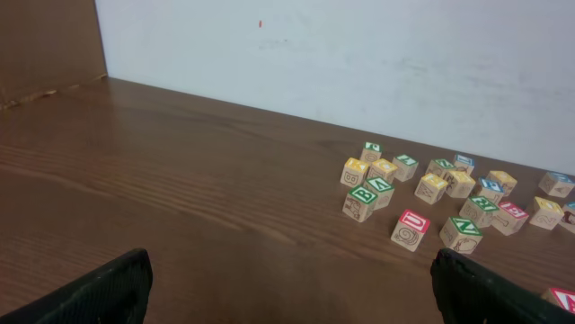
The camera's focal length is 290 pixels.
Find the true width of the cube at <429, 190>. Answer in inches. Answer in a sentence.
The width across the cube at <429, 190> works out to 1.3 inches.
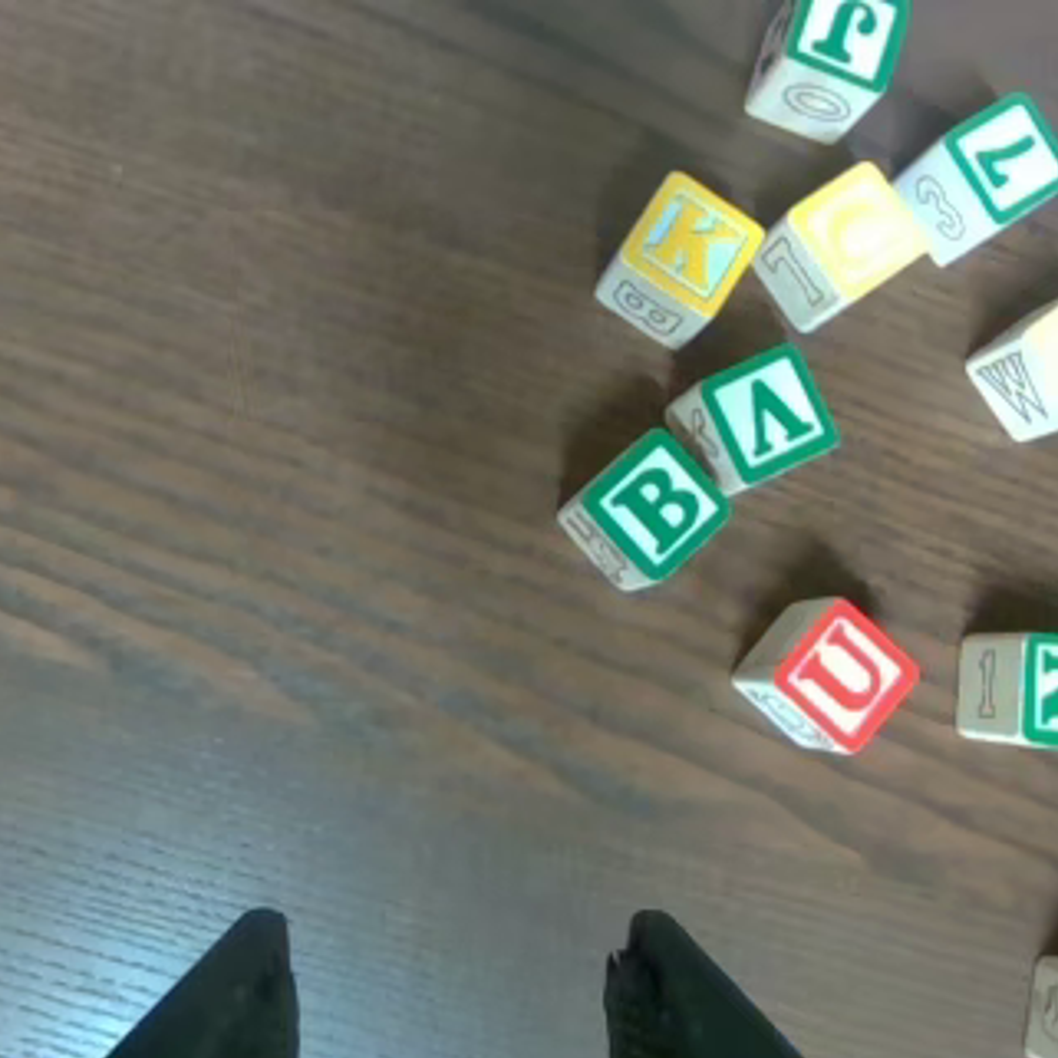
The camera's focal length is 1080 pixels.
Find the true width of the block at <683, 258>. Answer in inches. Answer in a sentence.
The width across the block at <683, 258> works out to 1.2 inches.
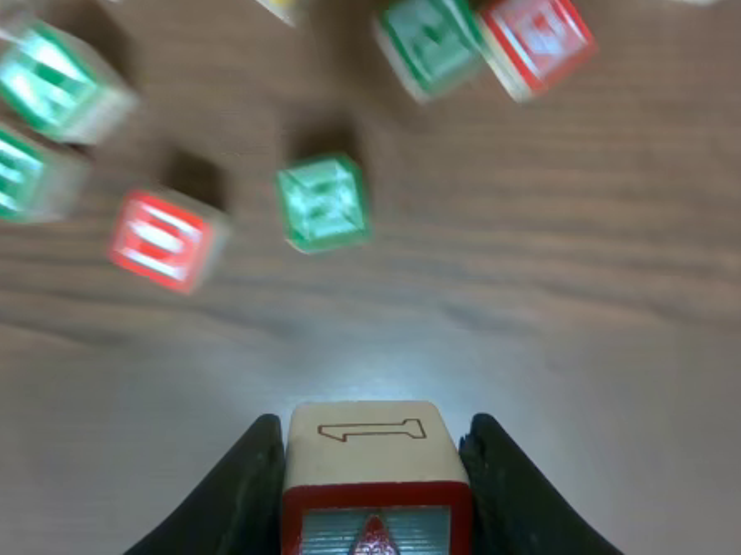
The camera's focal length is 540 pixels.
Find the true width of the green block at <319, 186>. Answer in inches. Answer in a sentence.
The width across the green block at <319, 186> works out to 1.2 inches.
